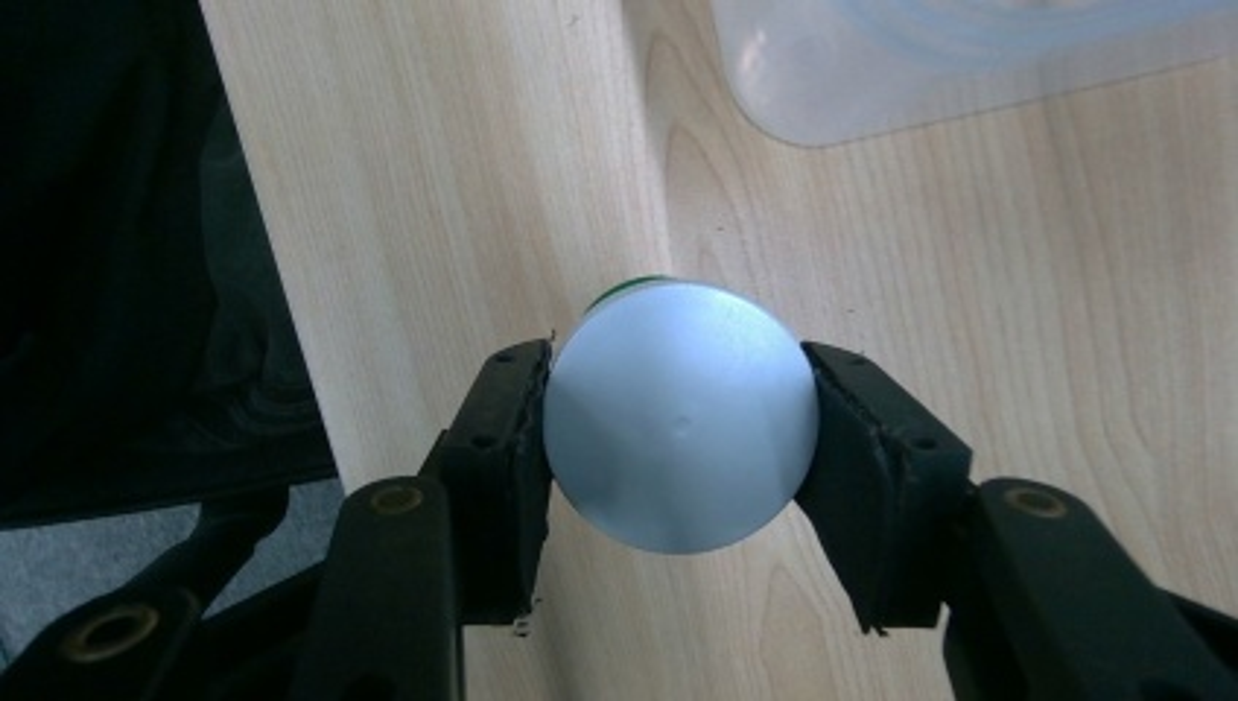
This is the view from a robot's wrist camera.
Edge to edge, the round silver-capped container located at (678, 419) spans 0.038 m.
